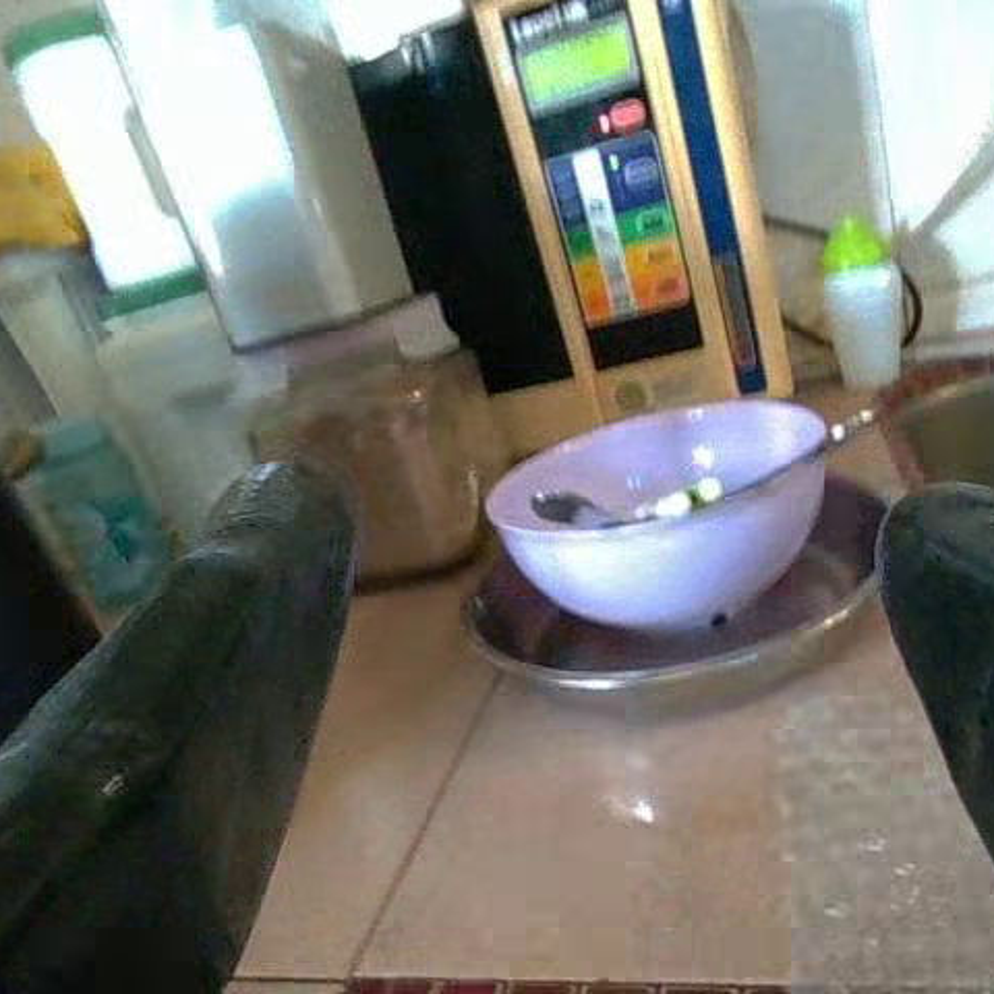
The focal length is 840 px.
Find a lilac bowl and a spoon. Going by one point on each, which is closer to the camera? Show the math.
Lilac bowl: at (667, 574), depth ≈ 30.3 cm
Spoon: at (574, 508), depth ≈ 40.1 cm
Depths: 30.3 < 40.1
Closer: lilac bowl
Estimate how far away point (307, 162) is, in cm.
40.1
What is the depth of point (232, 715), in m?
0.067
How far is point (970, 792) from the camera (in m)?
0.082
